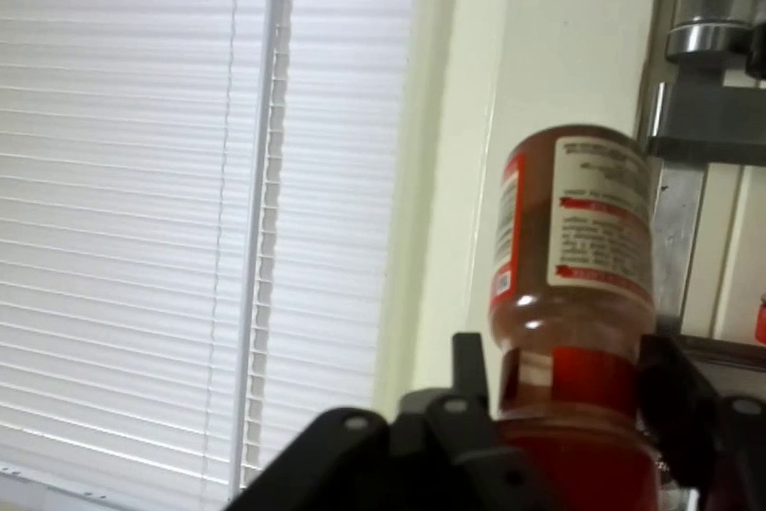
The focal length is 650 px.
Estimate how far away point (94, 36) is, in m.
0.614
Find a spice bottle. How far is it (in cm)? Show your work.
Pixel: (570, 310)
Edge pixels: (491, 325), (654, 320)
Size in pixels = √((654 - 491)² + (325 - 320)²) = 163 px
Physical size ≈ 4.0 cm
Depth = focal length × physical size / size in pixels = 650 × 4.0 / 163 = 16.0 cm
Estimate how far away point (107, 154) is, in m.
0.615
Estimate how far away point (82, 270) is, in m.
0.634
